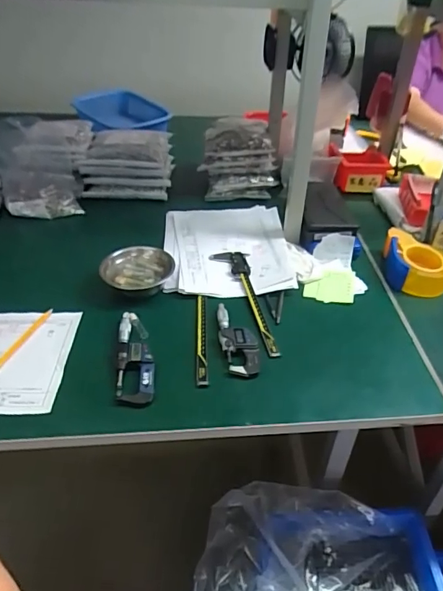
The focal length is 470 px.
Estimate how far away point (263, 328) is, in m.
0.845
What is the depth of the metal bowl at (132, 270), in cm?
86.9
